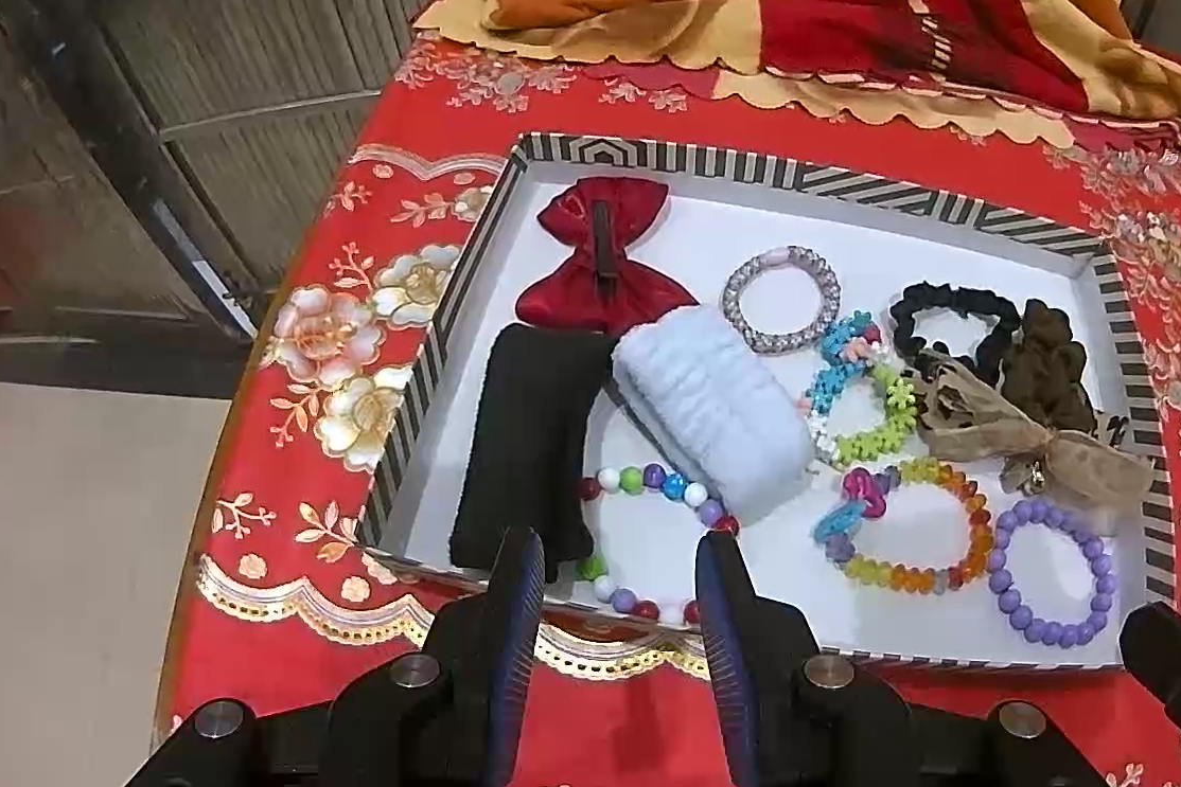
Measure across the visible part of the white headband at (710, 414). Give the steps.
Real span ≈ 5.4 cm
Opposite edges: (664, 455), (770, 363)
Apparent span = √((770 - 664)² + (455 - 363)²) = 140 px
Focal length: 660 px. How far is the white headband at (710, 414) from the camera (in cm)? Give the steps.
Distance from the camera = focal length · real span / apparent span = 660 · 5.4 / 140 = 25.5 cm
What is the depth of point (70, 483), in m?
1.17
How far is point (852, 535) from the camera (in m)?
0.25
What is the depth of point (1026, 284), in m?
0.30
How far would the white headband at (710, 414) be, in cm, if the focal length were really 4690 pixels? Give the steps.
Distance from the camera = focal length · real span / apparent span = 4690 · 5.4 / 140 = 180.9 cm
